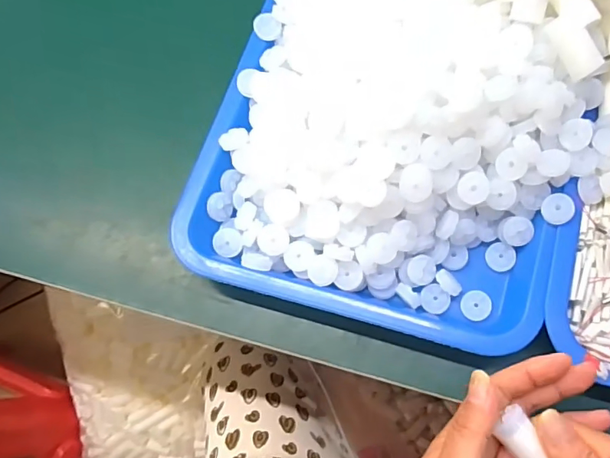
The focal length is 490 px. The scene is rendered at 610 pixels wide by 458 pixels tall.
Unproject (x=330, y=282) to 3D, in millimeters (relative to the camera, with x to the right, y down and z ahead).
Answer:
(20, 37, 327)

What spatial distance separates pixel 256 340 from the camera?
0.353m

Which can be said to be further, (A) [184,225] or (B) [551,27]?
(A) [184,225]

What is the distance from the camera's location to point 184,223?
1.181ft

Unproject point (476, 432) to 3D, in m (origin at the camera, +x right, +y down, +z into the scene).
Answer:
(0.086, 0.101, 0.224)

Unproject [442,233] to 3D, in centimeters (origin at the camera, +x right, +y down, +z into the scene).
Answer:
(9.7, 0.4, 32.7)

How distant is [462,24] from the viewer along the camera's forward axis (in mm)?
337

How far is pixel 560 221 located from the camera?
0.307m

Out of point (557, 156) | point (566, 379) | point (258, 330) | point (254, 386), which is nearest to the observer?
point (566, 379)

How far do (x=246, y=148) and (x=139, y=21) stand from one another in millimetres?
275

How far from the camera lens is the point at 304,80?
365 mm

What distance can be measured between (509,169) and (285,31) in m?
0.202

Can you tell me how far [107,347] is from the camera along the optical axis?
35.31 inches

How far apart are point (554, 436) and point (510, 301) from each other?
0.115 metres

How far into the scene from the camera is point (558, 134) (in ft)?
1.013

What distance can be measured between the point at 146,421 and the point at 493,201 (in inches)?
30.83

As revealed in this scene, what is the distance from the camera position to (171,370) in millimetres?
889

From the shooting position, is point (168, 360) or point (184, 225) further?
point (168, 360)

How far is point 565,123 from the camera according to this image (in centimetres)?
30.7

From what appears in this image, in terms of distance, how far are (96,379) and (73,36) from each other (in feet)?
1.963

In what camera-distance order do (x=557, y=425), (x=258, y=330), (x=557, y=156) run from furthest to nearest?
(x=258, y=330)
(x=557, y=156)
(x=557, y=425)

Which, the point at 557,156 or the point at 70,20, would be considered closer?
the point at 557,156

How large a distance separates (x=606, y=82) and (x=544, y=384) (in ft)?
0.718
